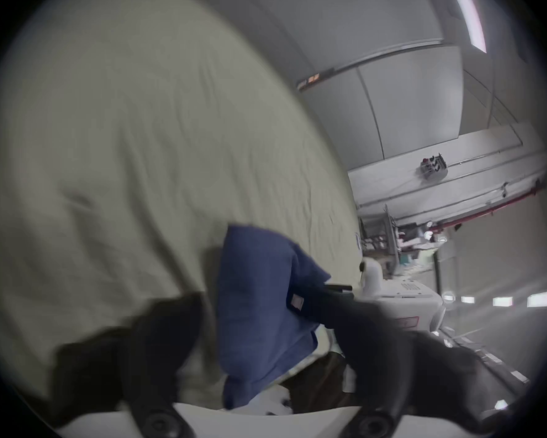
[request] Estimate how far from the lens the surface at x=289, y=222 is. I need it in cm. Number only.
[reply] 31.6
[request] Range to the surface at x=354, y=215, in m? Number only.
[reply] 1.127
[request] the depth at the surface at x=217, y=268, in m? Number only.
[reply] 0.171
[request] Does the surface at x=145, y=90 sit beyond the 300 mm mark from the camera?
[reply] No
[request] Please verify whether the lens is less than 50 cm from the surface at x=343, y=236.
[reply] No
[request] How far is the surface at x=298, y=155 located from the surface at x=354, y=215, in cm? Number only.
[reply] 86.9
